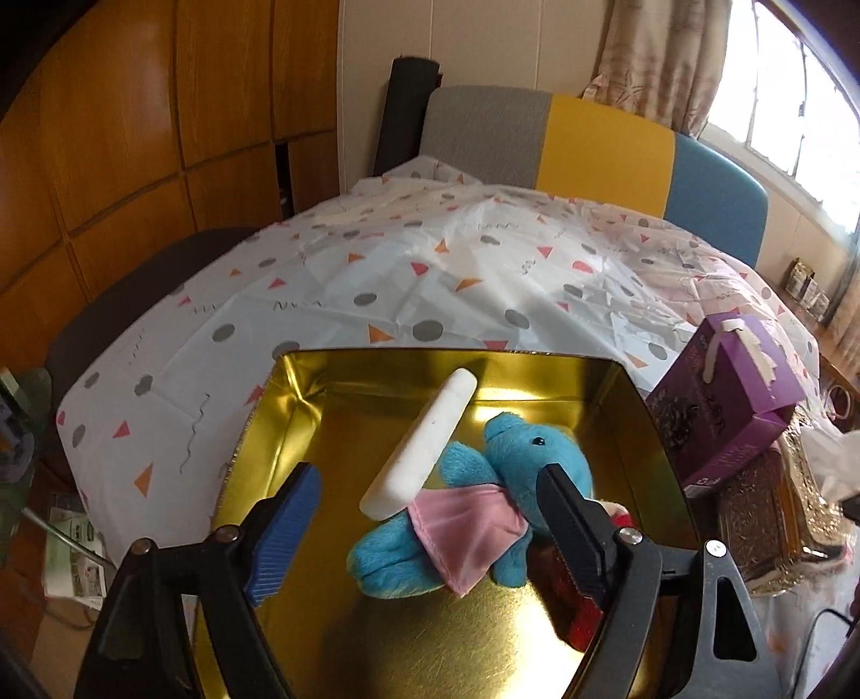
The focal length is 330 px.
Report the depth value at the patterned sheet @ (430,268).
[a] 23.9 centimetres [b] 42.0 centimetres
b
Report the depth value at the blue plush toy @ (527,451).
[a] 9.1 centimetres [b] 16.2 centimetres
b
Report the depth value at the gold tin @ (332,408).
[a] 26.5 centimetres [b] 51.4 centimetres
a
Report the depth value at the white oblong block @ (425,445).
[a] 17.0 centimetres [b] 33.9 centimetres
a
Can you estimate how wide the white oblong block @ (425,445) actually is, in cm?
2.2 centimetres
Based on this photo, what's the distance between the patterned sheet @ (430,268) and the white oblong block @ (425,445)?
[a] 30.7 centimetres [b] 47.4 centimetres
a
